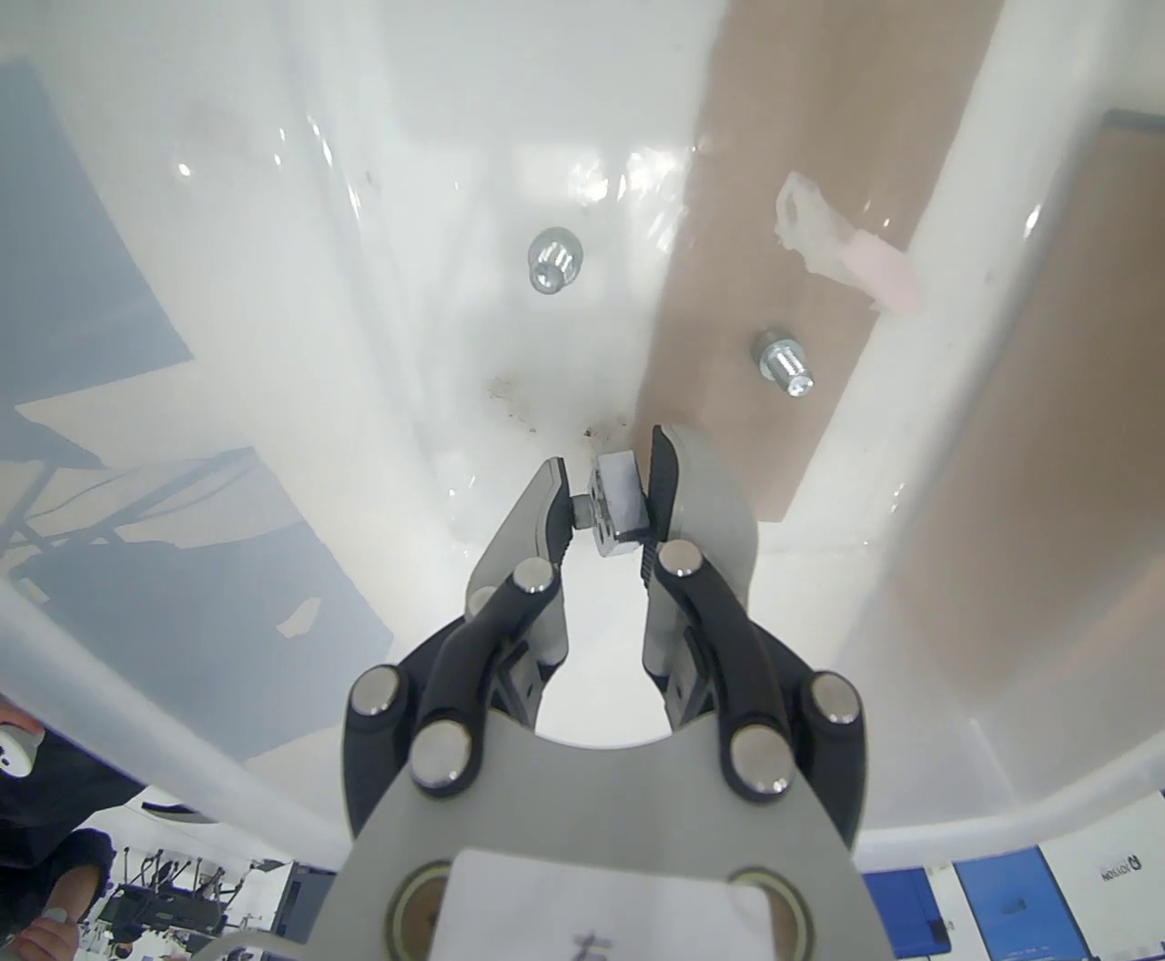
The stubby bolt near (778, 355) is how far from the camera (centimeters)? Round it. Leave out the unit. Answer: 12
